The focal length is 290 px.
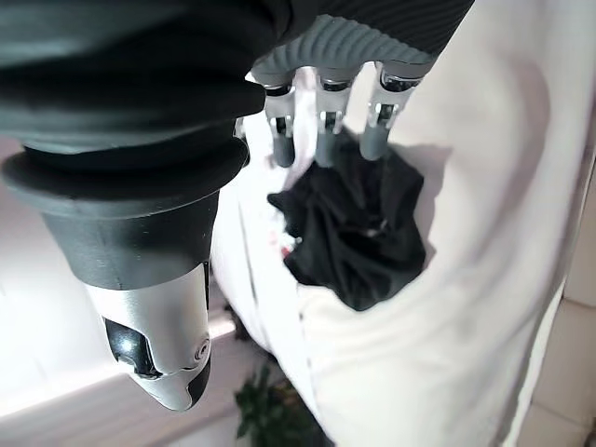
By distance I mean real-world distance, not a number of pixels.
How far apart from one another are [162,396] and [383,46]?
126mm

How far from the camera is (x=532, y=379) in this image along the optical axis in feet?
1.706

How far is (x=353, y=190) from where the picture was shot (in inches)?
16.74

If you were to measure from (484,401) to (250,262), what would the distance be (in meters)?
0.724

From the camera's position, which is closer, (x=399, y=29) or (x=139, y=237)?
(x=139, y=237)

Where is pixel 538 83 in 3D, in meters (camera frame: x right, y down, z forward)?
(0.295, -0.183, 0.346)

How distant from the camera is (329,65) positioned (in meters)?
0.102

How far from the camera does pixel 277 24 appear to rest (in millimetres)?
60

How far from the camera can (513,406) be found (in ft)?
1.835

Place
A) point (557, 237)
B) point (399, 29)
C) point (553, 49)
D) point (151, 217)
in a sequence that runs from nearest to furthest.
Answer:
point (151, 217), point (399, 29), point (553, 49), point (557, 237)

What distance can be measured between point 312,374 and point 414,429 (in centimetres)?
31.0

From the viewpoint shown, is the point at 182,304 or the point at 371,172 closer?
the point at 182,304

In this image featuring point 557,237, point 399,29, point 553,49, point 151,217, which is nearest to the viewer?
point 151,217

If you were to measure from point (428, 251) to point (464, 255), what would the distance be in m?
0.047

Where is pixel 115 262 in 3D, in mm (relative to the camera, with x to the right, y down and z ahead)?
(-36, 5, 61)

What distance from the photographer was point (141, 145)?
5.1cm

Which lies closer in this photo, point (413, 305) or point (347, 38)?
point (347, 38)

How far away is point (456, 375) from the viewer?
20.00 inches

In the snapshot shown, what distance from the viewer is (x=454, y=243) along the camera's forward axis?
0.418 metres

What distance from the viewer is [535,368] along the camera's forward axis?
51.0cm

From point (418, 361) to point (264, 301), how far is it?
0.593 metres

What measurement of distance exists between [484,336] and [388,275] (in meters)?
0.205

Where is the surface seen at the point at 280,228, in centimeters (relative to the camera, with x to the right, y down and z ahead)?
(-1.6, -2.0, 64.3)
